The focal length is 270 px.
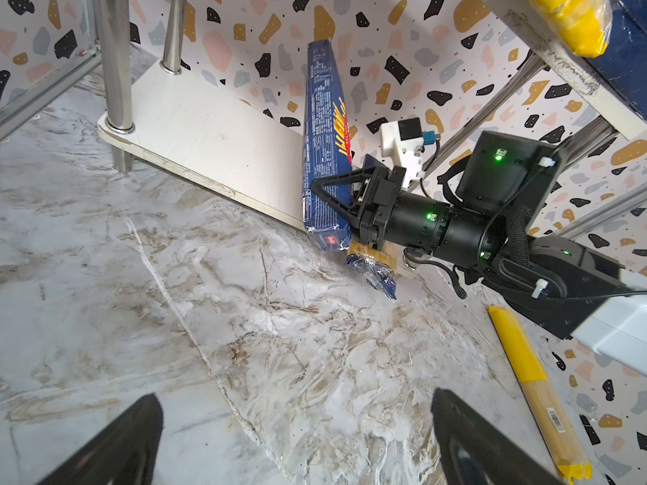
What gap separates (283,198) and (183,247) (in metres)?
0.151

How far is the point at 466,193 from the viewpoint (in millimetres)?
279

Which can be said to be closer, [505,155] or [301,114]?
[505,155]

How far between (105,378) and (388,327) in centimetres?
39.2

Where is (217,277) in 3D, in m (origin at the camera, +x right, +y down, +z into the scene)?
(-0.143, 0.044, 0.349)

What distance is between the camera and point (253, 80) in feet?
1.877

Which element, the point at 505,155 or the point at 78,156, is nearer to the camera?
the point at 505,155

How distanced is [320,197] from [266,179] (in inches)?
4.36

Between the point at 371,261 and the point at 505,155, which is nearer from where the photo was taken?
the point at 505,155

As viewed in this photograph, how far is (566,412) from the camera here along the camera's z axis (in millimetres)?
619

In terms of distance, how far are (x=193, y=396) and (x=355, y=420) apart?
206 millimetres

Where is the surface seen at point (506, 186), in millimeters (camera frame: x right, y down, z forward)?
(159, -45, 259)

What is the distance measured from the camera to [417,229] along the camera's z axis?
0.299 metres

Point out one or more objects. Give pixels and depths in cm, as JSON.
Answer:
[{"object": "ankara bag", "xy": [373, 273], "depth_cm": 38.7}]

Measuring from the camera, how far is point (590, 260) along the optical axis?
257 mm

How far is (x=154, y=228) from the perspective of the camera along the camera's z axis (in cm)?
33.6

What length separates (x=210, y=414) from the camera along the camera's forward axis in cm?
26.7

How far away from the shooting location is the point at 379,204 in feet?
0.943
